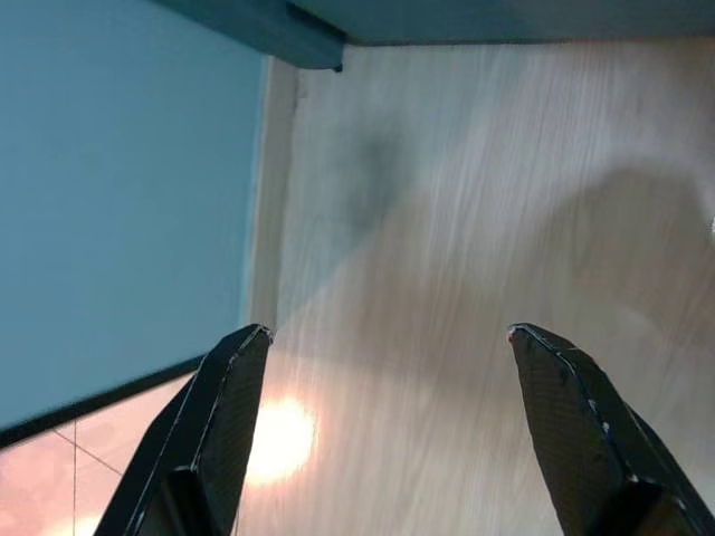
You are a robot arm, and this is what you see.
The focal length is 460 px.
Query: Say the depth of the wooden floor located at (469, 223). No need to be exact.
Result: ~58 cm
Query: What depth would a depth sensor at the camera report for the point at (676, 402)? No need to be exact.
Result: ~47 cm
Query: Let me know the depth of the point at (365, 162). No need to be exact.
Result: ~65 cm
Query: Which one is closer to the lens, the point at (340, 187) or the point at (649, 266), in this image?
Result: the point at (649, 266)
Query: Quick one: depth of the point at (232, 171)? No need to be exact.
Result: ~64 cm
Query: What's the distance between the wooden floor located at (469, 223) and the point at (637, 135)? No need to be exact.
Result: ~20 cm
Query: For this image, determine the depth of the point at (637, 135). No need to be exact.
Result: ~48 cm
